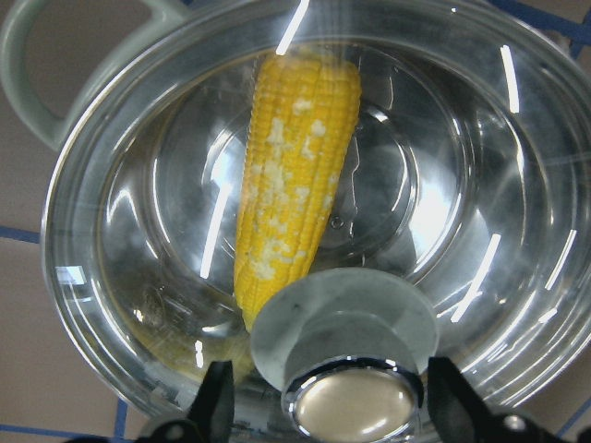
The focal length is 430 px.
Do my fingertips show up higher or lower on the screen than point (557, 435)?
In the camera image, the fingertips appear higher than point (557, 435).

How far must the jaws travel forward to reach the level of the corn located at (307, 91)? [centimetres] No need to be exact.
Approx. 3 centimeters.

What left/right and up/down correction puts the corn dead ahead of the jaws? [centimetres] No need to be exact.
Approximately 1 centimeter to the left and 11 centimeters up.

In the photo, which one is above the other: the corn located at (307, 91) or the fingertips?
The corn located at (307, 91) appears above the fingertips in the photo.

